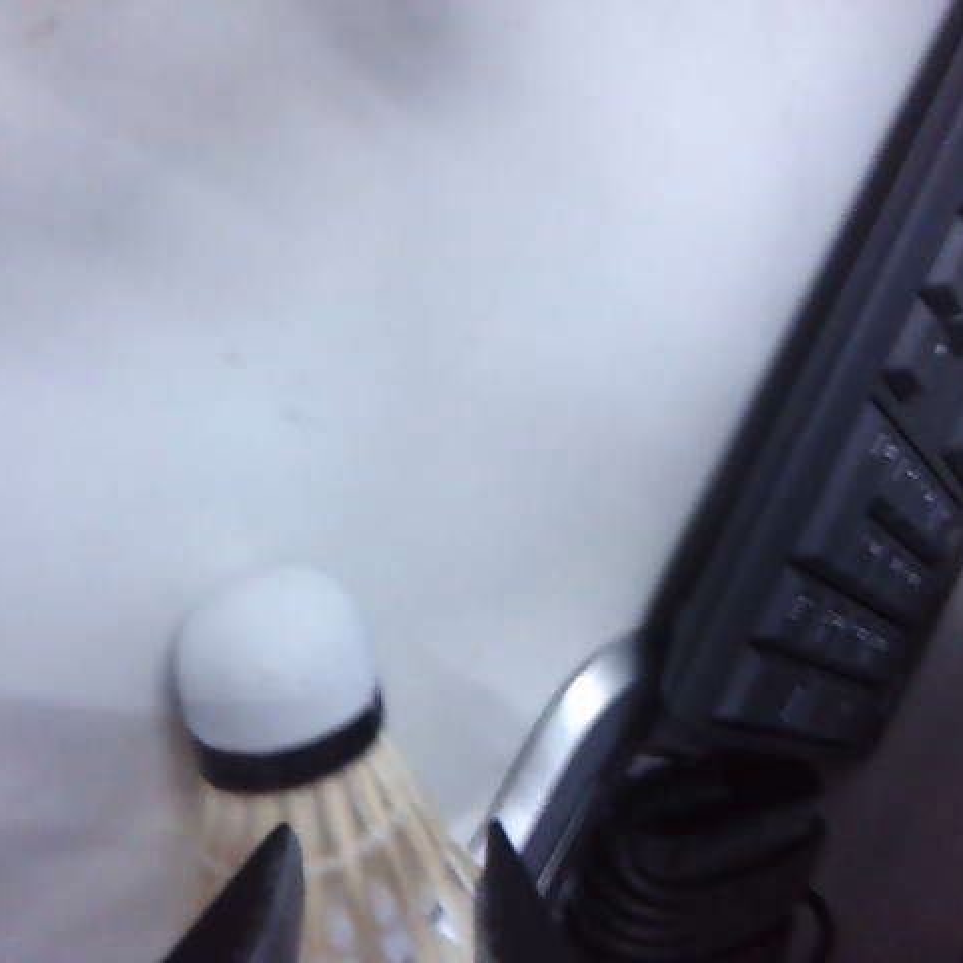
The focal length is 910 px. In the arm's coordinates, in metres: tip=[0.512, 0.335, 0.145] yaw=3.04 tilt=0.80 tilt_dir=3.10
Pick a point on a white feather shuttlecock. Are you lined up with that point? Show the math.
White feather shuttlecock: pixel (273, 667)
Going straight down, the gripper lands at: (281, 726)
Error right in the image ≈ 0.004 m
Error up in the image ≈ 0.002 m
Image right, in the arm's axes = (cos(yaw), sin(yaw)) = (cos(3.04), sin(3.04)) = (-0.995, 0.101)
Image up, in the arm's axes = (-sin(yaw), cos(yaw)) = (-0.101, -0.995)
Move = error right × image right + error up × image up = 0.004 × (-0.995, 0.101) + 0.002 × (-0.101, -0.995) = (-0.004, -0.002) m
Target = tip + move = (0.512, 0.335) + (-0.004, -0.002) = (0.508, 0.333) m
Distance to move = √((-0.004)² + (-0.002)²) = 0.004 m
Lined up (within 0.02 m)? 0.004 < 0.02, so yes
